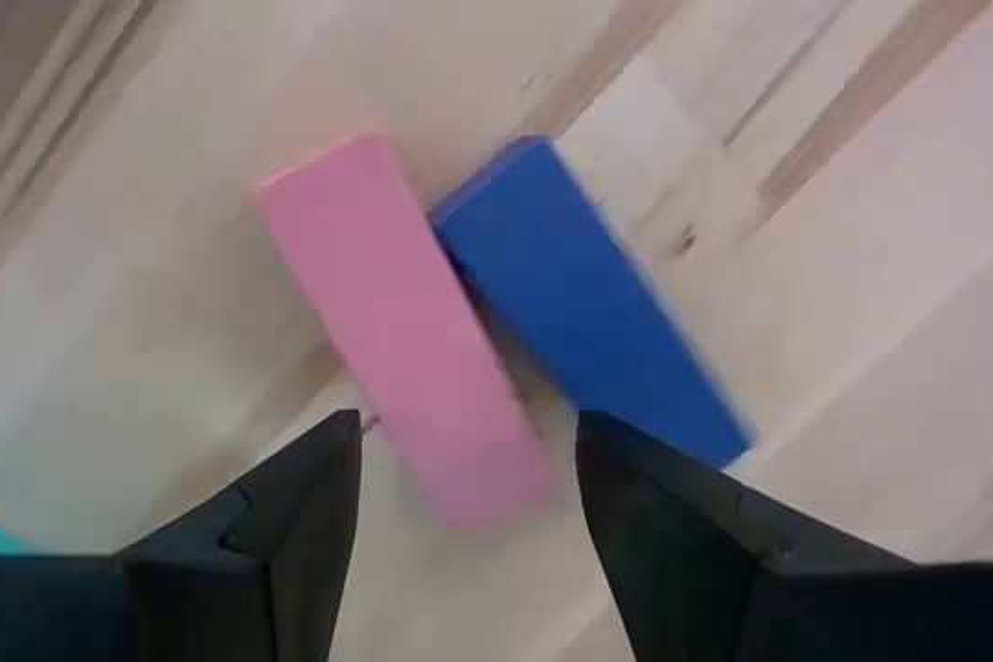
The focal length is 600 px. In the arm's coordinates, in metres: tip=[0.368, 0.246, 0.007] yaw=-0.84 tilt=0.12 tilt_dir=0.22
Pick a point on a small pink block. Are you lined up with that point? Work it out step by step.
Small pink block: at (341, 212)
Spot straight below the gripper: (476, 439)
Error right in the image ≈ -0.023 m
Error up in the image ≈ 0.042 m
Image right, in the arm's axes = (cos(yaw), sin(yaw)) = (cos(-0.84), sin(-0.84)) = (0.667, -0.745)
Image up, in the arm's axes = (-sin(yaw), cos(yaw)) = (0.745, 0.667)
Move = error right × image right + error up × image up = -0.023 × (0.667, -0.745) + 0.042 × (0.745, 0.667) = (0.016, 0.045) m
New position = tip + move = (0.368, 0.246) + (0.016, 0.045) = (0.384, 0.291) m
Distance to move = √(0.016² + 0.045²) = 0.048 m
Lined up (within 0.02 m)? 0.048 ≥ 0.02, so no
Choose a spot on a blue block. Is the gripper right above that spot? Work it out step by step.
Blue block: at (521, 230)
Spot straight below the gripper: (476, 439)
Error right in the image ≈ 0.006 m
Error up in the image ≈ 0.039 m
Image right, in the arm's axes = (cos(yaw), sin(yaw)) = (cos(-0.84), sin(-0.84)) = (0.667, -0.745)
Image up, in the arm's axes = (-sin(yaw), cos(yaw)) = (0.745, 0.667)
Move = error right × image right + error up × image up = 0.006 × (0.667, -0.745) + 0.039 × (0.745, 0.667) = (0.033, 0.022) m
New position = tip + move = (0.368, 0.246) + (0.033, 0.022) = (0.401, 0.268) m
Distance to move = √(0.033² + 0.022²) = 0.040 m
Lined up (within 0.02 m)? 0.040 ≥ 0.02, so no
